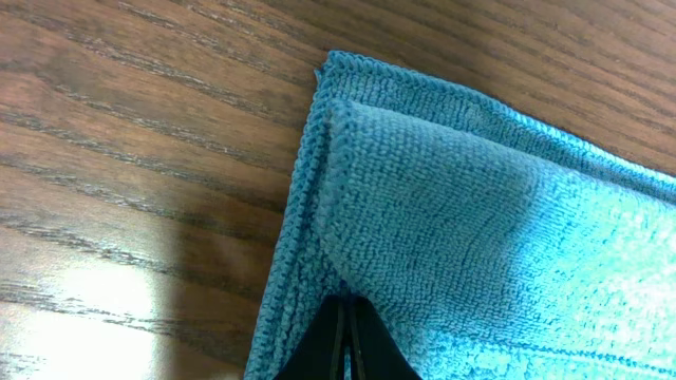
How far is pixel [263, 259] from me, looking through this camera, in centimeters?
about 9.2 centimeters
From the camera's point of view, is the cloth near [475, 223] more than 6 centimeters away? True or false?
true
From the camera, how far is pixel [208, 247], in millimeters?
about 88 millimeters
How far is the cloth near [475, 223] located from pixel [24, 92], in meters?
about 0.114 meters
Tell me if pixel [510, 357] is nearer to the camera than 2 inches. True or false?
false
